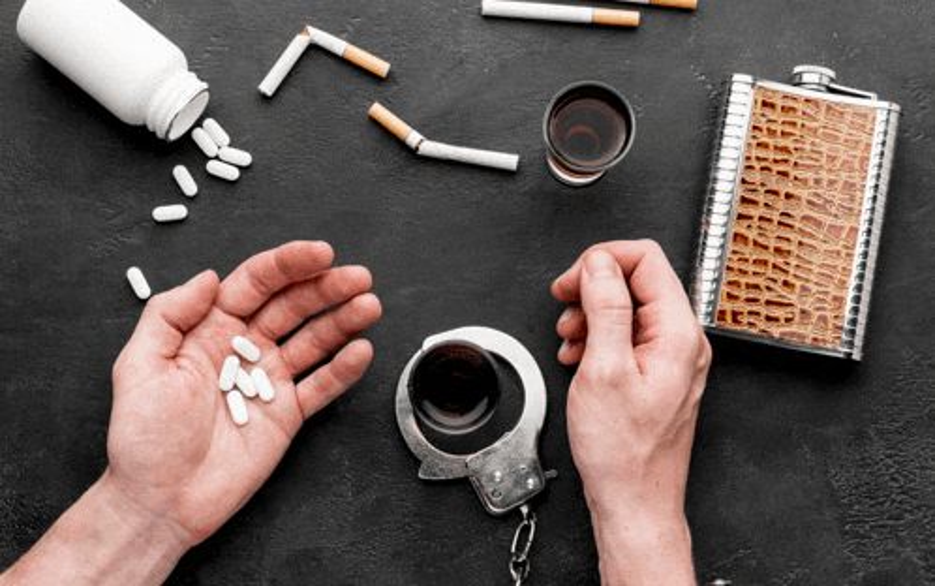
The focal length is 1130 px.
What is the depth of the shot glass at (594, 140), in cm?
57.7
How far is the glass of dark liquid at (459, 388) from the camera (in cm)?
57.6
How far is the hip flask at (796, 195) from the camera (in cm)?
56.1
